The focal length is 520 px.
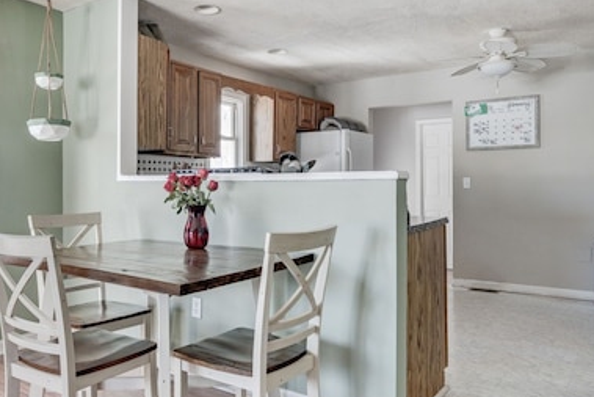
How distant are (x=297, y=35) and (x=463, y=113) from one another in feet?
7.66

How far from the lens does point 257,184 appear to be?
2.73 meters

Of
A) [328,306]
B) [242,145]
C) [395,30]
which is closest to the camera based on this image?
[328,306]

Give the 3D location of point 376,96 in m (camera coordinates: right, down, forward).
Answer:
(0.94, -1.24, 6.37)

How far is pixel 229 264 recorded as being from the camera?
2.18 metres

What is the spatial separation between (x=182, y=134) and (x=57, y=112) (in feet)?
3.28

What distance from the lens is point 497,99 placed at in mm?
5666

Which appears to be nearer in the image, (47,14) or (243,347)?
(243,347)

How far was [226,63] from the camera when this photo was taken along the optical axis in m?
5.38

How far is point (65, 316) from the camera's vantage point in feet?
5.91

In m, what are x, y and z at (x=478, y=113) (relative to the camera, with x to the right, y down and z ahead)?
(1.92, -0.92, 5.78)

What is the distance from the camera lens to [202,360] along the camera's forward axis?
205cm

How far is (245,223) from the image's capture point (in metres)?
2.78

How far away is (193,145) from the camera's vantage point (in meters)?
4.29

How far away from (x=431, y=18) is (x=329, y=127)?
2.16 metres

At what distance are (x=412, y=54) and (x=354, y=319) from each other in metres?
3.53

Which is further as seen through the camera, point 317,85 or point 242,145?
point 317,85

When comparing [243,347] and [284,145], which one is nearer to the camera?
[243,347]

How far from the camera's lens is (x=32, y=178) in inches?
137

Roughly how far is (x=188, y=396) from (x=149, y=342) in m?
0.77

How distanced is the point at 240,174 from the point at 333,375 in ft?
3.61

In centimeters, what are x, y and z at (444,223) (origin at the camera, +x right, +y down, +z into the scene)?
(80, 13, 299)

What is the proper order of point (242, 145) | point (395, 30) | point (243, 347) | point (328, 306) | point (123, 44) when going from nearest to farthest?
point (243, 347) → point (328, 306) → point (123, 44) → point (395, 30) → point (242, 145)
